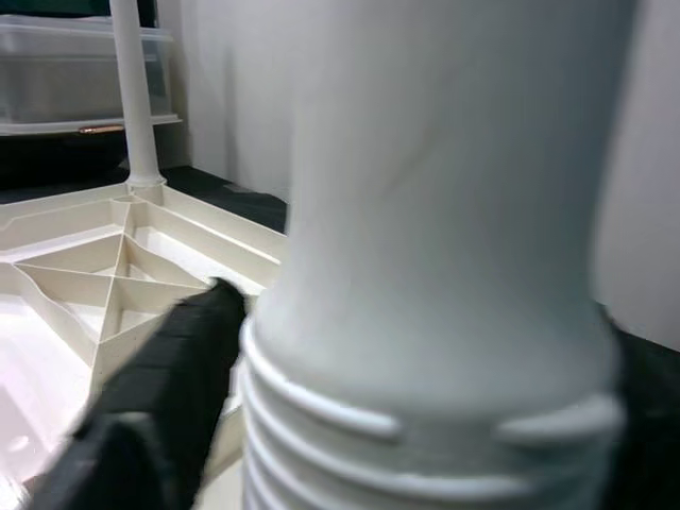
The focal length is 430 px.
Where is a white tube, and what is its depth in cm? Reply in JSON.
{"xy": [142, 158], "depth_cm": 57.9}
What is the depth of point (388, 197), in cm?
7.3
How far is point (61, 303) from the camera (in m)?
0.345
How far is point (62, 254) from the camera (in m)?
0.383
